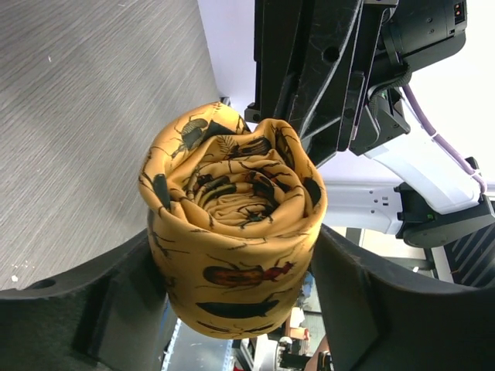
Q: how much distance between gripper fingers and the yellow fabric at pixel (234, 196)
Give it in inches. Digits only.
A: 1.4
